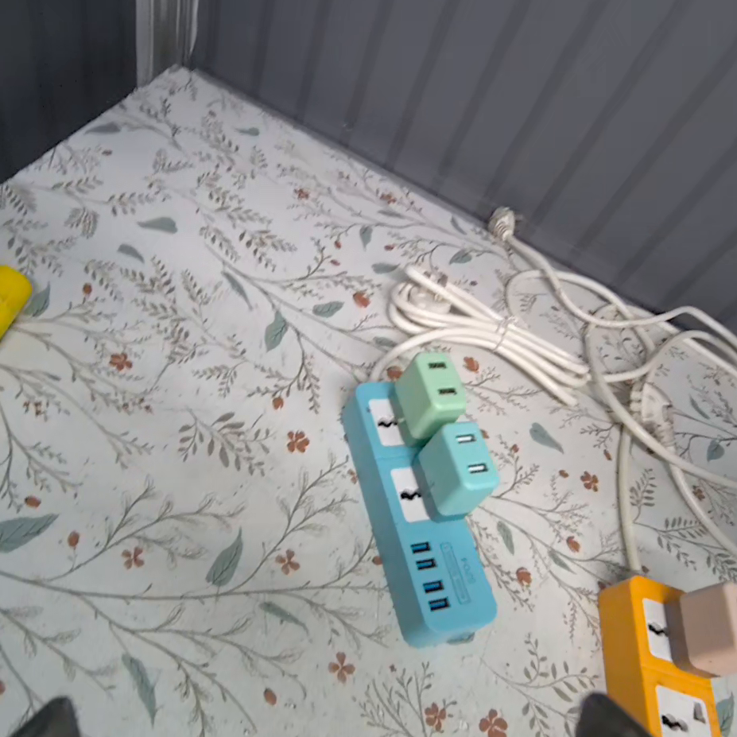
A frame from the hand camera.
Suppose the beige plug at column 720, row 628 and a cup placed at the exact middle of the image trade positions. Which way does the cup travel, right or left?

right

To get the beige plug at column 720, row 628 out of the picture by the shortest sideways route, do I slide it left or right?

right

